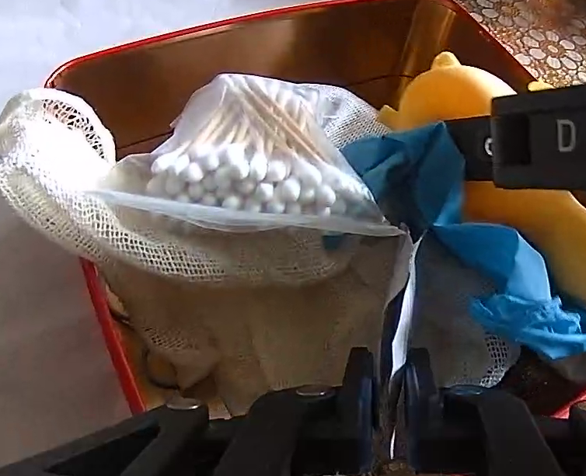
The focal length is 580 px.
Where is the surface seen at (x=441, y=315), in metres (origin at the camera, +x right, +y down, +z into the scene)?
(0.037, 0.020, 0.143)

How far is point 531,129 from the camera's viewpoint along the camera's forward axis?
9.4 cm

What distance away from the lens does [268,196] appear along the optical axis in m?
0.142

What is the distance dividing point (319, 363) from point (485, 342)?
0.043 metres

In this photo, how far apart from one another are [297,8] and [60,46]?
0.476 feet

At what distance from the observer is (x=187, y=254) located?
5.60 inches

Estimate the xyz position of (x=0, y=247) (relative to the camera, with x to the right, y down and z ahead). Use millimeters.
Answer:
(-121, 4, 217)

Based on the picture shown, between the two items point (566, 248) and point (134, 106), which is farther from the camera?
point (134, 106)

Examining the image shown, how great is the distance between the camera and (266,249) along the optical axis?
147mm

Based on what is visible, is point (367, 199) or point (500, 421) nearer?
point (500, 421)

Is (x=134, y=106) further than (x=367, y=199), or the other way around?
(x=134, y=106)

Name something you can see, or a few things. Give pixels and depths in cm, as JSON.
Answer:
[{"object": "blue glove", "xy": [496, 250], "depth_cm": 13.9}, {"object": "red tin box", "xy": [255, 36], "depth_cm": 22.1}, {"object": "yellow rubber duck toy", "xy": [558, 242], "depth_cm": 15.2}]

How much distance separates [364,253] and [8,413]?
0.137m

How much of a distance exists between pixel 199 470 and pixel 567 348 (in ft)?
0.333

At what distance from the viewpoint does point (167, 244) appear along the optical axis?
0.462ft

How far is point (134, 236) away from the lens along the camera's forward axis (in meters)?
0.139

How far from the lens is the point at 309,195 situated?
14.4 cm

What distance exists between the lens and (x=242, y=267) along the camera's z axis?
0.146 m
